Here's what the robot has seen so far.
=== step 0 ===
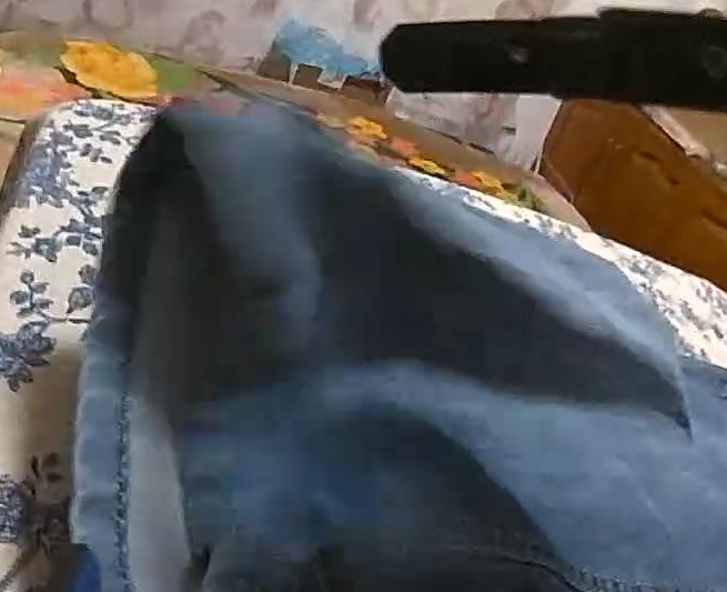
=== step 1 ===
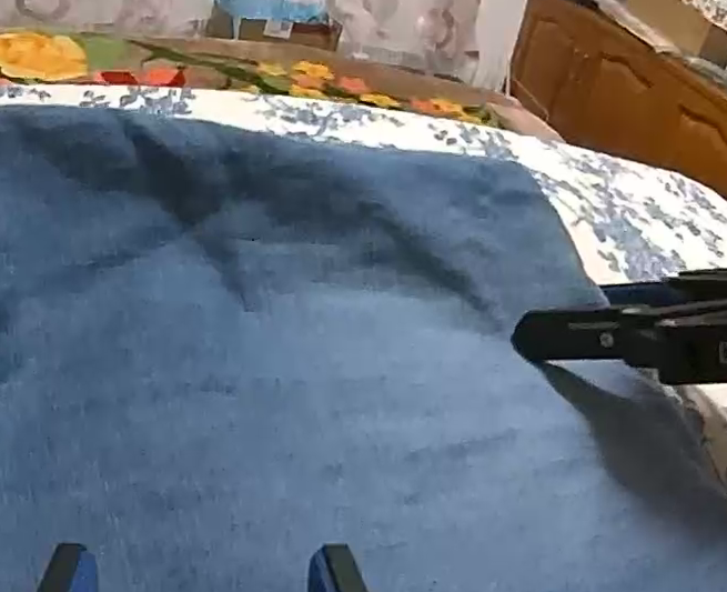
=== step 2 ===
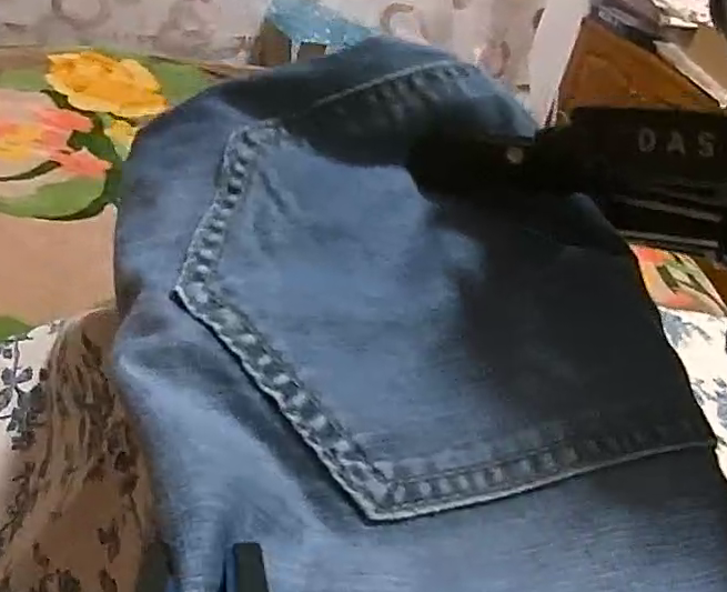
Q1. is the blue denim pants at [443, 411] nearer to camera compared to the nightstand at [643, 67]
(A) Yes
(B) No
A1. (A)

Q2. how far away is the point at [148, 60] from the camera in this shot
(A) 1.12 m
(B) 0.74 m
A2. (A)

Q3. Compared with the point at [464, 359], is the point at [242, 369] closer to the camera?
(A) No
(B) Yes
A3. (B)

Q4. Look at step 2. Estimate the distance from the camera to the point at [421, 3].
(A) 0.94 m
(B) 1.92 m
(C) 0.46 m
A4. (B)

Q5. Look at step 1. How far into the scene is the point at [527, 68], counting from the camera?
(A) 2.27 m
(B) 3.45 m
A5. (A)

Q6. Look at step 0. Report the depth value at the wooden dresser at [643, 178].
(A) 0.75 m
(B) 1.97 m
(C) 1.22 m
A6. (B)

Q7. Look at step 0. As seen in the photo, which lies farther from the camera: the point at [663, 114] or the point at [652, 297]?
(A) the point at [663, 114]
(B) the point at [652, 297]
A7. (A)

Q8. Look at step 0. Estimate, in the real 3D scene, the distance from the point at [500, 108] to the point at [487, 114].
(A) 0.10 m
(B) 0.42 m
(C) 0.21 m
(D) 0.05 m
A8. (D)

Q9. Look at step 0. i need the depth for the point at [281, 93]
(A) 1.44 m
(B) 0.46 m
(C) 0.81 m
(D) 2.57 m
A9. (A)

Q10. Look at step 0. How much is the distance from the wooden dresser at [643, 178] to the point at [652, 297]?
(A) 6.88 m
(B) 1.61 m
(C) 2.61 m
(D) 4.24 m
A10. (B)

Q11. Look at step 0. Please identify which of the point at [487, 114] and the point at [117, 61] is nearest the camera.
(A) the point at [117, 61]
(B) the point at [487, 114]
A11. (A)

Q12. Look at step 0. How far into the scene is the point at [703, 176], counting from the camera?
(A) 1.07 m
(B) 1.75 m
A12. (B)

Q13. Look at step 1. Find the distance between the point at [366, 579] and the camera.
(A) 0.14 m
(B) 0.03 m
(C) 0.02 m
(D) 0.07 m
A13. (A)

